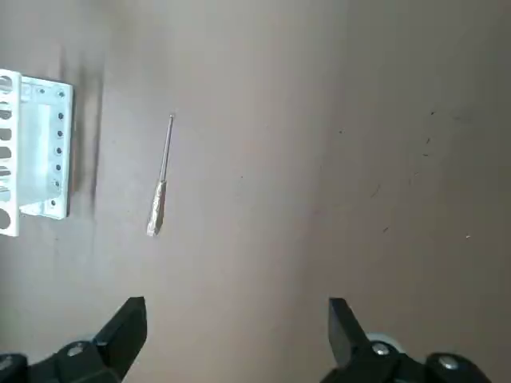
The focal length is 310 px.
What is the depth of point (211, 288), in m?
0.51
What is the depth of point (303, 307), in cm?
48.9
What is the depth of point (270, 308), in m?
0.50
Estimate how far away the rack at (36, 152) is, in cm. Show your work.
True size ≈ 22.1 cm
Edge pixels: (37, 78), (37, 215)
Apparent size = 215 − 78 = 137 px
Depth = focal length × true size / apparent size = 310 × 22.1 / 137 = 50.0 cm
